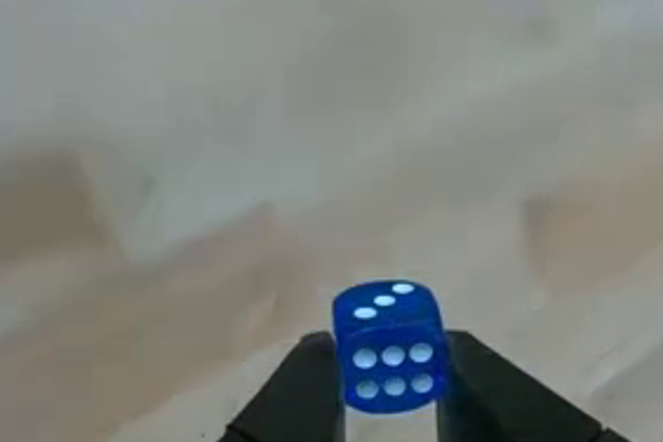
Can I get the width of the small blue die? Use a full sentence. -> The estimated width of the small blue die is 0.6 inches.
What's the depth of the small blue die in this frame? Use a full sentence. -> Along the camera's viewing axis, the small blue die is 3.9 inches out.
